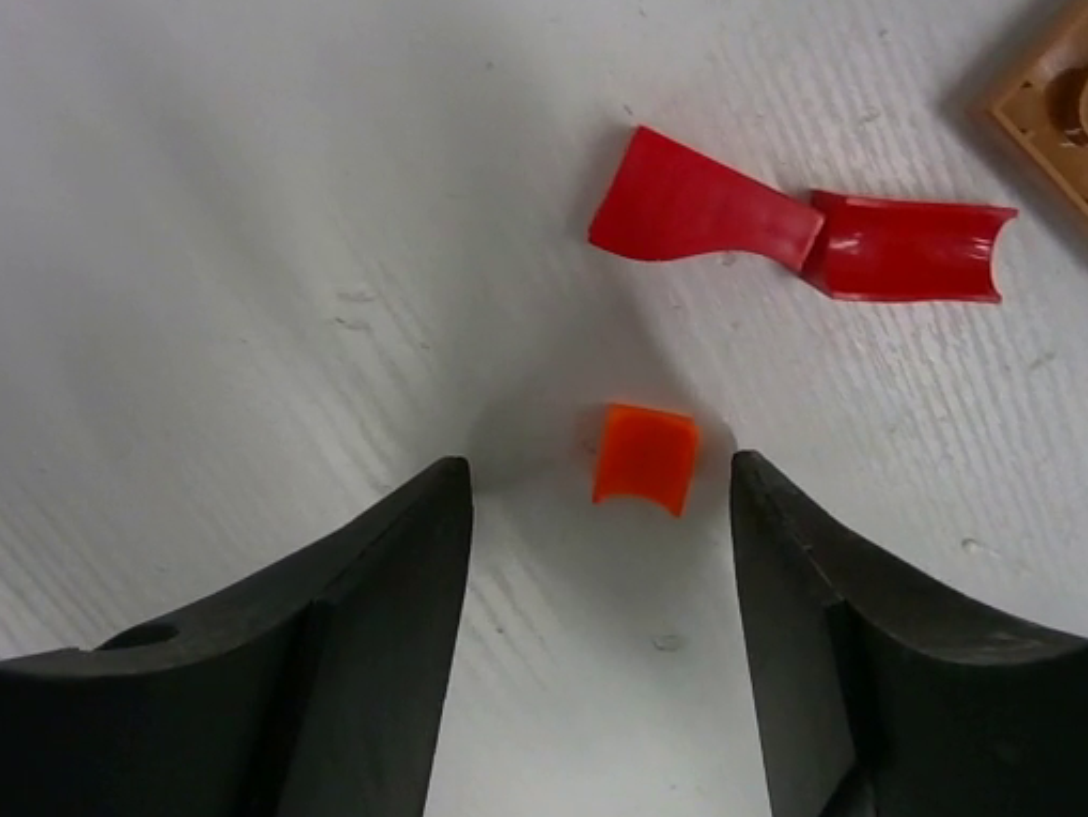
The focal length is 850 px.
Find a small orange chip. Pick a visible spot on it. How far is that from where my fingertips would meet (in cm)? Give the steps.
Where the fingertips would meet: pixel (601, 472), depth ≈ 14.9 cm
Small orange chip: pixel (648, 454), depth ≈ 14.8 cm
Forward = object depth − fingertip depth = 14.8 − 14.9 = -0.1 cm
Right of the fingertips ≈ 0.8 cm
Down from the fingertips ≈ -0.3 cm
Total distance = √(forward² + right² + down²) = √((-0.1)² + 0.8² + (-0.3)²) = 0.9 cm
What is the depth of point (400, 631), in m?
0.100
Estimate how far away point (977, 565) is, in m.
0.162
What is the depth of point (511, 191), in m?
0.140
